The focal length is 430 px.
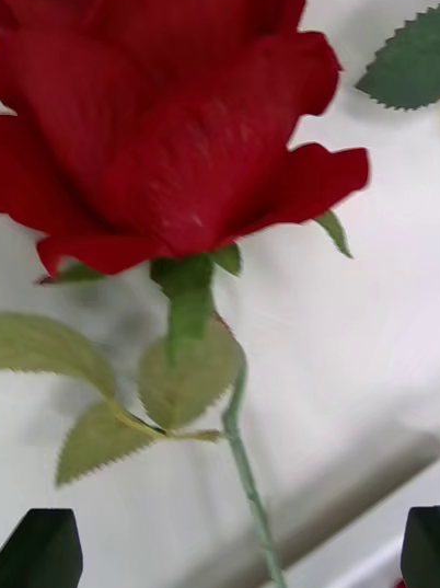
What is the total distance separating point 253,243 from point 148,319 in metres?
0.049

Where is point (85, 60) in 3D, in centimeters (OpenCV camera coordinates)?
(-2.2, -3.9, 7.3)

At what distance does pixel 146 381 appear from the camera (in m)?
0.137

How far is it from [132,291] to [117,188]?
0.270ft

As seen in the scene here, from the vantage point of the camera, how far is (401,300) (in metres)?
0.183

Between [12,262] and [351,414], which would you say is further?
[351,414]

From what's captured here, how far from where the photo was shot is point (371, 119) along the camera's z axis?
0.144m

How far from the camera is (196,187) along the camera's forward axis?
80mm

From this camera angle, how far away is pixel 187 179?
78 millimetres

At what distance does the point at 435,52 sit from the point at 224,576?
0.288 metres

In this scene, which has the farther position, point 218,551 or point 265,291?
point 218,551

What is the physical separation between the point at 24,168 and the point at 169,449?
148mm

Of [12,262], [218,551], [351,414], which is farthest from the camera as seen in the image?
[218,551]

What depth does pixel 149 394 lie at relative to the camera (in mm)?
139

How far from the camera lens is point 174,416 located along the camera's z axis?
0.143m

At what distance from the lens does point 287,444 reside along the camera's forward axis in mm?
212

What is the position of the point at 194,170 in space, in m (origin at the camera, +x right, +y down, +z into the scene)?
(-0.005, -0.022, 0.077)

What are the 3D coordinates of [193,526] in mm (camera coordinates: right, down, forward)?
(-15, 126, 230)

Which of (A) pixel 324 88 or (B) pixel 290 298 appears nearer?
(A) pixel 324 88

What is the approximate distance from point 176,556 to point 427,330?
0.609 feet

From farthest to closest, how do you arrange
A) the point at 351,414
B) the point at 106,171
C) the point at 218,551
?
the point at 218,551 → the point at 351,414 → the point at 106,171

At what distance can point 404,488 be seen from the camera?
219 millimetres

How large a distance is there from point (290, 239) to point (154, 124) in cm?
9.6
